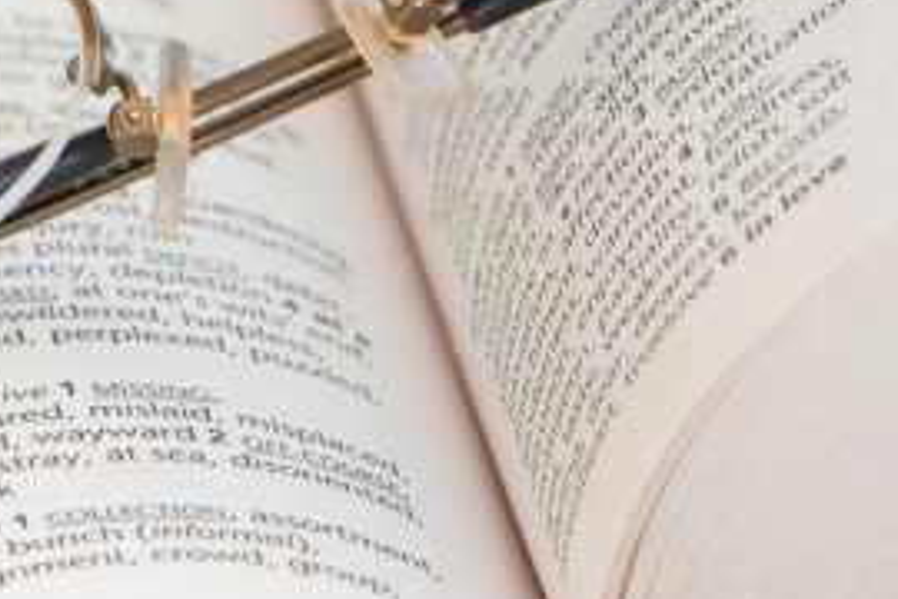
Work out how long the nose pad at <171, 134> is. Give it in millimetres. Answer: Around 12mm.
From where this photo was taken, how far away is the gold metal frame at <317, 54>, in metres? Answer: Around 0.132m.
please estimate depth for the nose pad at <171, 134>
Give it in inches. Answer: Around 5.0in.
